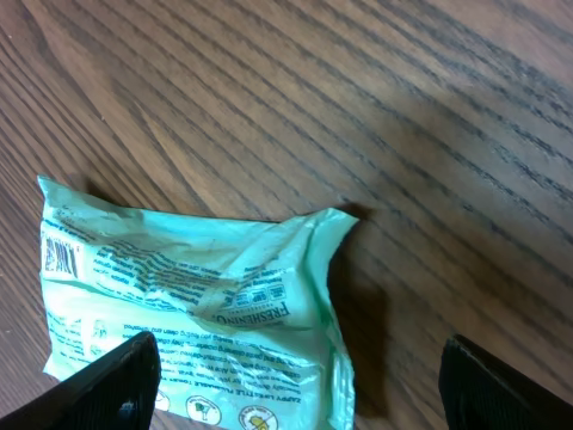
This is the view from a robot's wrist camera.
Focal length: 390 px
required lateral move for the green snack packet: left
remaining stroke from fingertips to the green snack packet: 27 mm
